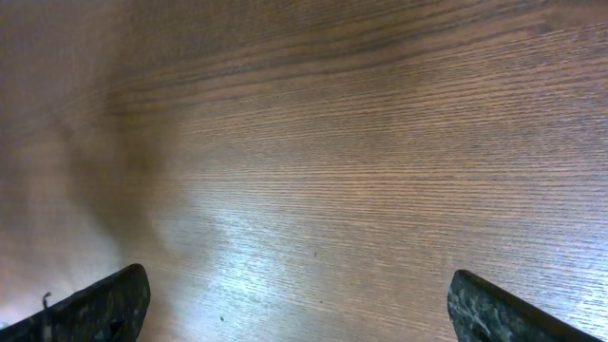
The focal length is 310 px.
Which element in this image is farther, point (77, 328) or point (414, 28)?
point (414, 28)

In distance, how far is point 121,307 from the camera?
0.262ft

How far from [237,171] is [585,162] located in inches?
8.87

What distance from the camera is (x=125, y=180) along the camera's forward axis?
350 millimetres

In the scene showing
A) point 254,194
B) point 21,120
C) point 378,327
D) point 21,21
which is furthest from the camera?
point 21,120

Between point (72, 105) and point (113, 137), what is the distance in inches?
3.46

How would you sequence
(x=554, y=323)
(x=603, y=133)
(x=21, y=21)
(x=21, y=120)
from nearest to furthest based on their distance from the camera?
1. (x=554, y=323)
2. (x=603, y=133)
3. (x=21, y=21)
4. (x=21, y=120)

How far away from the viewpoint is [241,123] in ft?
0.828

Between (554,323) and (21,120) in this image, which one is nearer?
(554,323)

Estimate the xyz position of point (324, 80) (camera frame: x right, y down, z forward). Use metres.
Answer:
(0.016, -0.062, 0.211)

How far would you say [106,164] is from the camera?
0.364 metres

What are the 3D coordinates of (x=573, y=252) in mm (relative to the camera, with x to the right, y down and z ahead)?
(143, 43, 160)

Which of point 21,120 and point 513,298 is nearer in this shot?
point 513,298

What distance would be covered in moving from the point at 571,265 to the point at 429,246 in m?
0.070

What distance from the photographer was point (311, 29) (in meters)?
0.209

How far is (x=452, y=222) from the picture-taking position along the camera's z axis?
0.614 ft

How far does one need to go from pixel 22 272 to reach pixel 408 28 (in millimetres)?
762

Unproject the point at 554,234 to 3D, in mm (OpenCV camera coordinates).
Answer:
(135, 34, 163)

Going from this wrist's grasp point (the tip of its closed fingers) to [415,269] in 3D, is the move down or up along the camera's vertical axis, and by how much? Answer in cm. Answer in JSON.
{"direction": "down", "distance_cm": 3.1}

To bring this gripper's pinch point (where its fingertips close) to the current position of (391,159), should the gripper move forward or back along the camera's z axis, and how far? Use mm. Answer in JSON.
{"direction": "forward", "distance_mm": 103}

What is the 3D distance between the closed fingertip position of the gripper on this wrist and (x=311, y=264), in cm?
15.6

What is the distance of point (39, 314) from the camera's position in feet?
0.203

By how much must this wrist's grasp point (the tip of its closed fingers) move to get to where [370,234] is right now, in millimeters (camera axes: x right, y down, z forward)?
(48, 10, 120)

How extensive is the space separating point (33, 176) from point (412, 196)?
0.559 meters

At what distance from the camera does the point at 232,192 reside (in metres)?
0.272

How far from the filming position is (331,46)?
204mm

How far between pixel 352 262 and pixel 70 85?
0.390m
